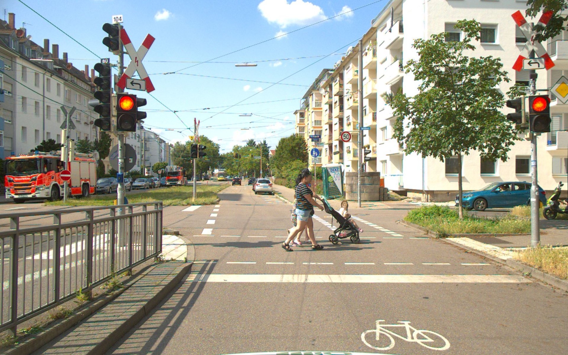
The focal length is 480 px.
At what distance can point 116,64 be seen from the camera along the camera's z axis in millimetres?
10087

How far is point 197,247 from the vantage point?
397 inches

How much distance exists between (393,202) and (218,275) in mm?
22450

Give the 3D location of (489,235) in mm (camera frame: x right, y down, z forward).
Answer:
(5223, 1502, 12402)

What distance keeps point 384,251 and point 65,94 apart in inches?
2588

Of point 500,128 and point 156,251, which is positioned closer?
point 156,251

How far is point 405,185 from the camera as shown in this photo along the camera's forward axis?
3558 centimetres

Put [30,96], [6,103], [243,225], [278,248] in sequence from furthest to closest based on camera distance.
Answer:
[30,96], [6,103], [243,225], [278,248]

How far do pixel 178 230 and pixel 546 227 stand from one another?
35.3 feet

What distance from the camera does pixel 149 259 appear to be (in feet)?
24.2

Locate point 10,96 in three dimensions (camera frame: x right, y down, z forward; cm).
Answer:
(-2926, -785, 5031)

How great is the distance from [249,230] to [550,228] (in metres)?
8.91

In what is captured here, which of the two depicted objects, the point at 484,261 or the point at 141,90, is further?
the point at 141,90

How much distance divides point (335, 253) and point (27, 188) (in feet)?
85.4

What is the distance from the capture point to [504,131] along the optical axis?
15.1 m

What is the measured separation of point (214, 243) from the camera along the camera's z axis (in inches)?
428

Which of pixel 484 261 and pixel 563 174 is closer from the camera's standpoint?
pixel 484 261

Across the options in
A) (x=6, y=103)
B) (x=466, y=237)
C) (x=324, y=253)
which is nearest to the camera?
(x=324, y=253)

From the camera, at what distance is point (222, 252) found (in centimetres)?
954

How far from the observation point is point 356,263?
832 centimetres

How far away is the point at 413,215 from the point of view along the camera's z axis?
1612 centimetres

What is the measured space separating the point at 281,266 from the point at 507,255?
4.41m

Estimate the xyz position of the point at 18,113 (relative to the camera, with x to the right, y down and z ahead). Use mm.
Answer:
(-29163, -6337, 51609)
